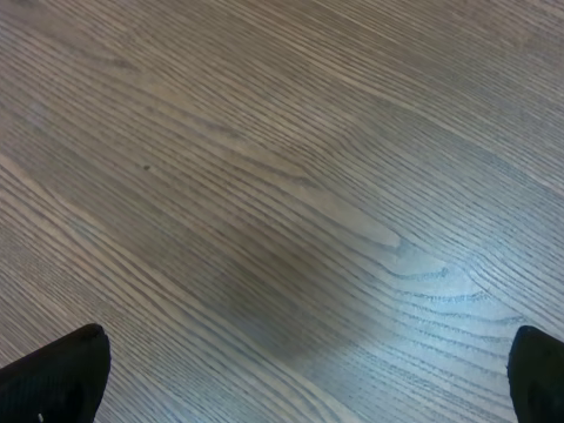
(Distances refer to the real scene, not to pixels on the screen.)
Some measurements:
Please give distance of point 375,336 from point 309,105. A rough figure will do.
0.18 m.
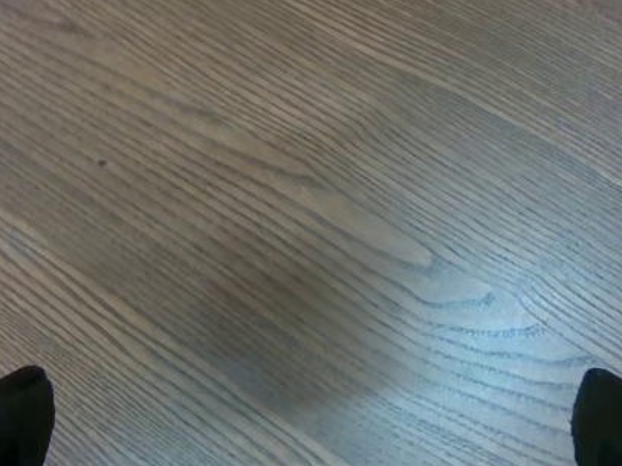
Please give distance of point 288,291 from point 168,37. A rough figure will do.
0.17 m.
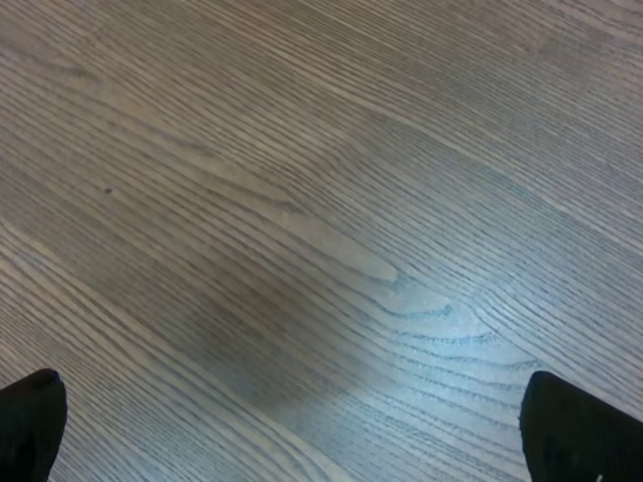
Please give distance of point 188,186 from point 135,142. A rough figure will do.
0.05 m.
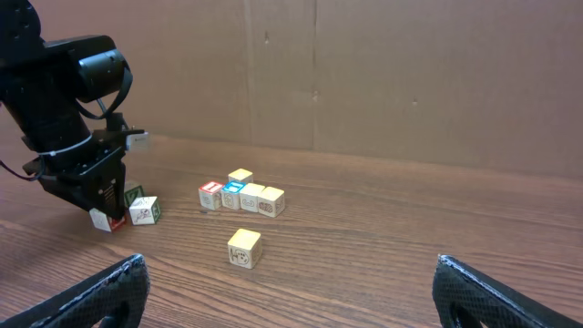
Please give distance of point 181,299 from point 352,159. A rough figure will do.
0.41 m.
